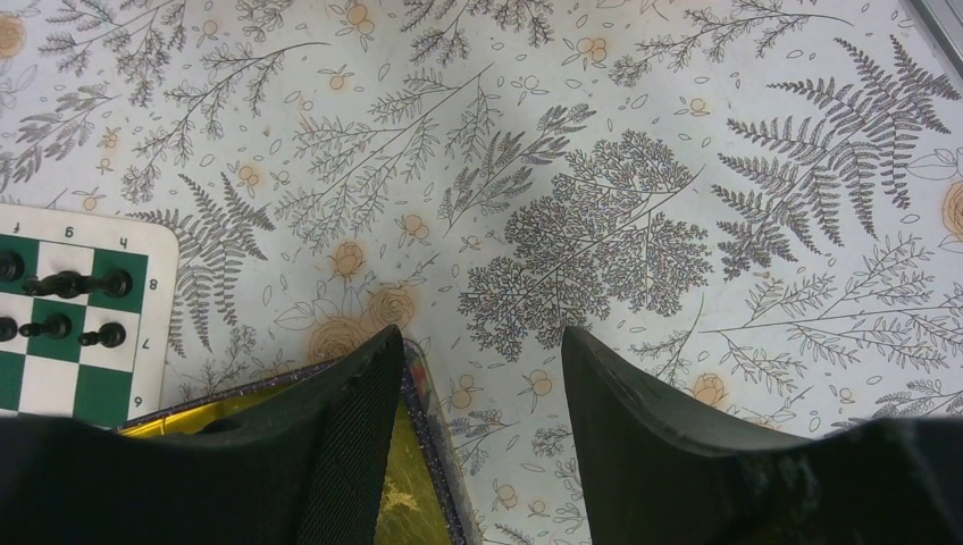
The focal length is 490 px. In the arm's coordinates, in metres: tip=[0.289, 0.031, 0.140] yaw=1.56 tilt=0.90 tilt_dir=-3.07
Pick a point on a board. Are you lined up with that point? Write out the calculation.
Board: at (65, 379)
Where the gripper would land if lowered vertically: (510, 314)
Error right in the image: about -0.284 m
Error up in the image: about -0.043 m
Image right, in the arm's axes = (cos(yaw), sin(yaw)) = (cos(1.56), sin(1.56)) = (0.011, 1.000)
Image up, in the arm's axes = (-sin(yaw), cos(yaw)) = (-1.000, 0.011)
Move = error right * image right + error up * image up = -0.284 * (0.011, 1.000) + (-0.043) * (-1.000, 0.011) = (0.040, -0.284) m
Goal = tip + move = (0.289, 0.031) + (0.040, -0.284) = (0.329, -0.253) m
Distance to move = sqrt(0.040^2 + (-0.284)^2) = 0.287 m
Lined up (within 0.02 m)? 0.287 >= 0.02, so no
